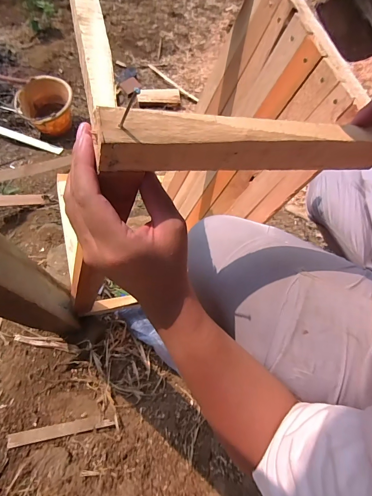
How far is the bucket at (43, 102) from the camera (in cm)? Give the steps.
Edges: (44, 75), (44, 134)
Physical size: about 26.7 cm
Size in the image = 134 - 75 = 59 px
Focal length: about 300 px
Depth = focal length * physical size / size in the image = 300 * 26.7 / 59 = 135.8 cm
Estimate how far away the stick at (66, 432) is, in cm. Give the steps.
Edges: (6, 443), (114, 420)
Physical size: about 20.0 cm
Size in the image = sqrt((114 - 6)^2 + (443 - 420)^2) = 110 px
Depth = focal length * physical size / size in the image = 300 * 20.0 / 110 = 54.5 cm
